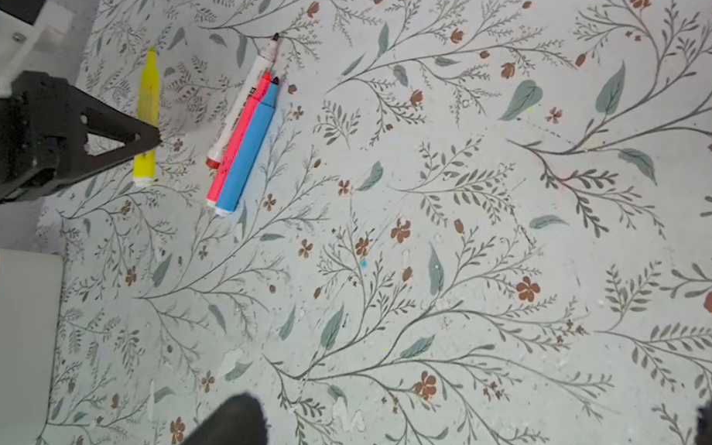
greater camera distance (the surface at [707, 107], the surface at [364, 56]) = surface at [364, 56]
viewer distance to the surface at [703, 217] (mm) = 241
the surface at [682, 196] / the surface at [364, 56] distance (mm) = 273
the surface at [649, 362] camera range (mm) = 253
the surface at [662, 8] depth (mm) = 265
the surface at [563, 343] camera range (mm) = 286
